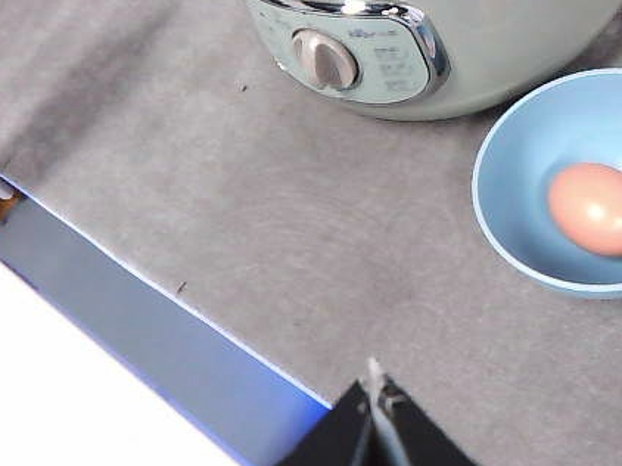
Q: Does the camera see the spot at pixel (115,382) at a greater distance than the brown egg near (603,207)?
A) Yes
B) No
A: A
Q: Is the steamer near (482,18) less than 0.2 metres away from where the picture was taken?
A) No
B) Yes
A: A
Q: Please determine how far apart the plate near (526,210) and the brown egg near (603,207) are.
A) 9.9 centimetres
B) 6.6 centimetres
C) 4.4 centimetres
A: C
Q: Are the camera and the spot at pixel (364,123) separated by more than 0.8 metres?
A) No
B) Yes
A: A
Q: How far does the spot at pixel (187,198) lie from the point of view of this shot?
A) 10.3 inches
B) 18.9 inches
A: B
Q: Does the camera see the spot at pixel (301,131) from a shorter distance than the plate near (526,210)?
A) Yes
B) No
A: B
